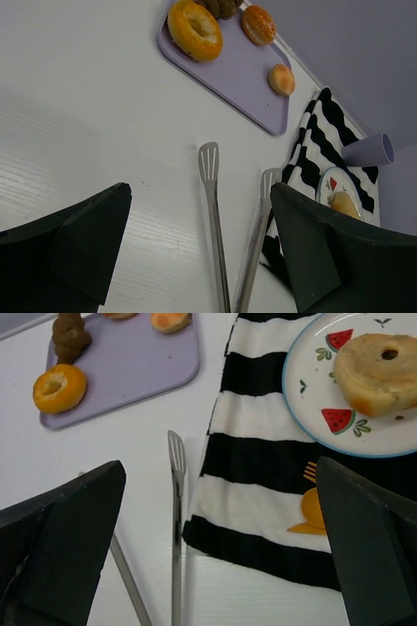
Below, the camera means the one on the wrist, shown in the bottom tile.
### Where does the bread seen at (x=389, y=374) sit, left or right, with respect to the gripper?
Right

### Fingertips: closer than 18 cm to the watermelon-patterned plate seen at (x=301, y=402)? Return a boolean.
False

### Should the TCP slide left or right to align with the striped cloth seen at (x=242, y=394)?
Right

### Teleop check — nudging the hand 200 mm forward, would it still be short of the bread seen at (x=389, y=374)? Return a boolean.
False

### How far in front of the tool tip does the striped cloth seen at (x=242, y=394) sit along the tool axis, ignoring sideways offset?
Around 8.8 in

